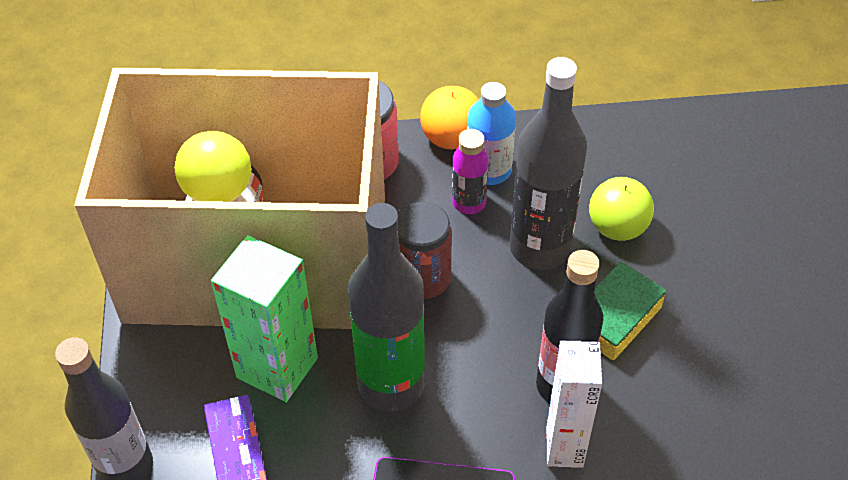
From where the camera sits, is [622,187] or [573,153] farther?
[622,187]

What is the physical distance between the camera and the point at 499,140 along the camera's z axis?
1.417m

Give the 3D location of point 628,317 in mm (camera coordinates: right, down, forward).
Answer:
(233, 88, 1314)

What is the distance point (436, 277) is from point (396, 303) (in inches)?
8.48

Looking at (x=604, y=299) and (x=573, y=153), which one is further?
(x=604, y=299)

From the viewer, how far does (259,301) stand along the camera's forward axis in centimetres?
114.3

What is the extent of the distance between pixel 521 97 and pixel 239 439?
1470 millimetres

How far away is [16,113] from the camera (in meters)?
2.515

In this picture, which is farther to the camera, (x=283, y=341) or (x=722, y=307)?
(x=722, y=307)

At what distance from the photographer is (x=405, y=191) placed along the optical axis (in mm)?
1476

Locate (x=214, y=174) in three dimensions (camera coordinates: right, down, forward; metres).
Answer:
(-0.227, -0.071, 1.250)

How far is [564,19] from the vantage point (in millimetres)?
2684

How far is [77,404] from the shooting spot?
3.621 feet

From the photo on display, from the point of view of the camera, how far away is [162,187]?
1456 mm

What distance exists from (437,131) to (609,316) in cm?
33.6

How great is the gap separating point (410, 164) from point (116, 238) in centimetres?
42.7

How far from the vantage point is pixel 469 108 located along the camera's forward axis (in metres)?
1.468
